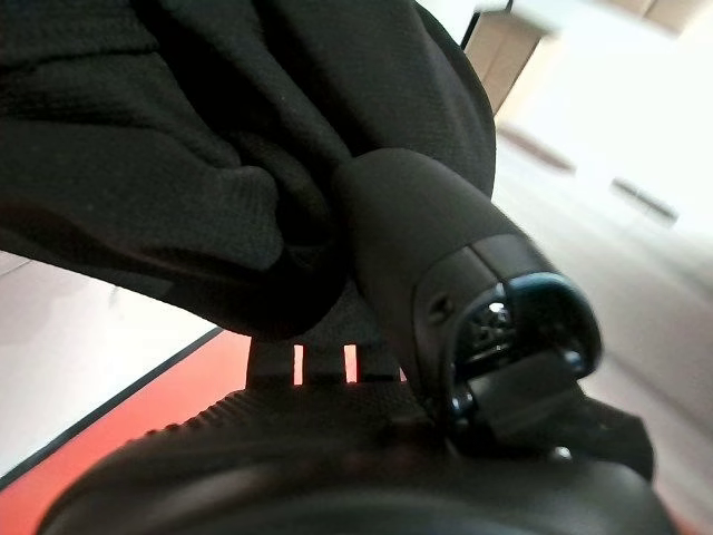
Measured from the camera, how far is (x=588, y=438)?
0.05 m

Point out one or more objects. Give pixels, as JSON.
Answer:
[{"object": "black cloth", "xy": [199, 167]}]

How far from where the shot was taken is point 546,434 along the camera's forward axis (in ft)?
0.16
